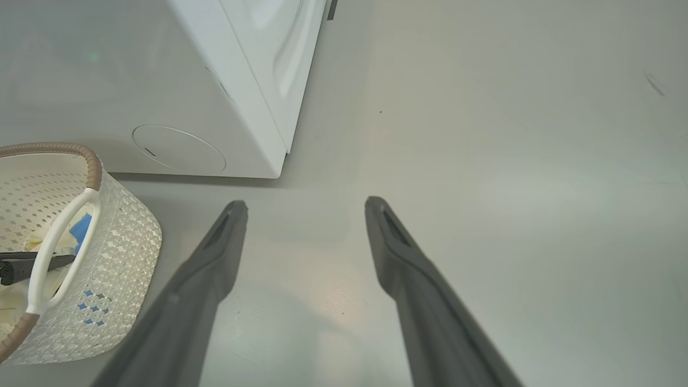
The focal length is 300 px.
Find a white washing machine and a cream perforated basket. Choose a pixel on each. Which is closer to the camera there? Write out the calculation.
White washing machine: at (147, 67), depth: about 23.7 cm
Cream perforated basket: at (48, 179), depth: about 39.1 cm
Comparison: 23.7 < 39.1
Closer: white washing machine
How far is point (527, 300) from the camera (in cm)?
27.2
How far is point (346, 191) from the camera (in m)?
0.374
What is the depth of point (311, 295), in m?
0.319
